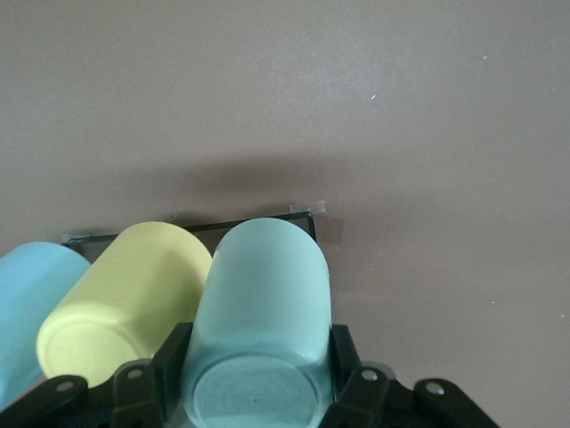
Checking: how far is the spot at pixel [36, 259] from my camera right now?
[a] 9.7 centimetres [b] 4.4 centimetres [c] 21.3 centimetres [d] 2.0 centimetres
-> c
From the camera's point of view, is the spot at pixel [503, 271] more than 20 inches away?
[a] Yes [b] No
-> b
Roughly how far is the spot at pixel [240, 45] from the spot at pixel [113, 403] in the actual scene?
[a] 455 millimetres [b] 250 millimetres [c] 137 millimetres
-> b
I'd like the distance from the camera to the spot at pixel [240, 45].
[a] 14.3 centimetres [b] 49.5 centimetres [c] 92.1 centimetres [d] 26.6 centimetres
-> d
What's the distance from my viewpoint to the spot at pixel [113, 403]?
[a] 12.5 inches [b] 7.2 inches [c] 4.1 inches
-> c
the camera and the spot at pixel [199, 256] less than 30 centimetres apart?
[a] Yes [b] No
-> a
